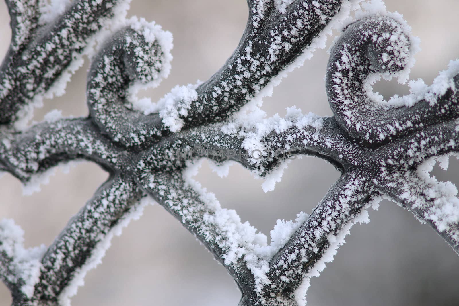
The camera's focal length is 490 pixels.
If you measured the frost-covered spiral seen at (x=125, y=74) with a tape, what would you get along its longest side, in inches? Answer in JSON. -> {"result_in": 2.4}
How far from the camera would you say the frost-covered spiral seen at (x=125, y=74) is, in inches? Answer in JSON. -> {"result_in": 9.5}
